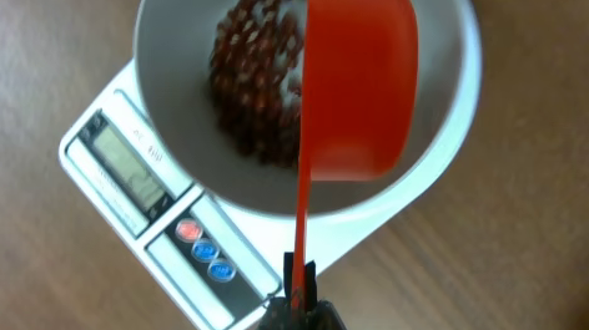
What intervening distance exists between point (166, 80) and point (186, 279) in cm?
12.3

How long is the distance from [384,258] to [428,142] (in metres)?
0.108

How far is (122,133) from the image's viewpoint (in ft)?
0.752

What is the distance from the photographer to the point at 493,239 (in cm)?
22.1

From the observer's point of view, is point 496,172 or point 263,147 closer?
point 263,147

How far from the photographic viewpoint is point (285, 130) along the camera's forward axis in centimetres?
18.7

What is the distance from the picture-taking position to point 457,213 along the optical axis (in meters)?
0.223

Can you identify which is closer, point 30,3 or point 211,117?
point 211,117

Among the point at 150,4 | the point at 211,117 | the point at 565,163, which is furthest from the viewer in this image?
the point at 565,163

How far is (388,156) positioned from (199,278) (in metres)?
0.163

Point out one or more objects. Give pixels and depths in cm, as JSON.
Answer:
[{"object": "red button", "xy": [189, 233], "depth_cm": 22.9}, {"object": "scoop", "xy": [358, 79], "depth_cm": 9.9}, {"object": "beans", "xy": [256, 85], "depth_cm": 18.7}, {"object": "bowl", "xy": [162, 23], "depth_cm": 15.9}]

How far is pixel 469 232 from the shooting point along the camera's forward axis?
22.3 centimetres

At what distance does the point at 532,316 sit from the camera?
8.70 inches

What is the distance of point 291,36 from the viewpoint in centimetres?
18.6

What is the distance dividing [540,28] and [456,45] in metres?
0.107

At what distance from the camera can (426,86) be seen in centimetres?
16.1

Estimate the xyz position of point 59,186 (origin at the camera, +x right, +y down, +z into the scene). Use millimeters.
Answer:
(-149, 14, 261)

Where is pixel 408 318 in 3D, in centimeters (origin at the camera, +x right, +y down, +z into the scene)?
(6.7, 9.0, 23.2)
